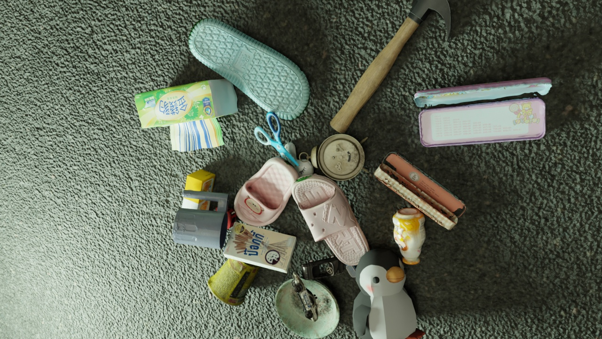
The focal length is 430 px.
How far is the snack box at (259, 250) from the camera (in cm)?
97.2
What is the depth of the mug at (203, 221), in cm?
95.7
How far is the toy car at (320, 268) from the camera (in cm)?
94.6
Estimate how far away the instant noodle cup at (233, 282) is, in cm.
101.6
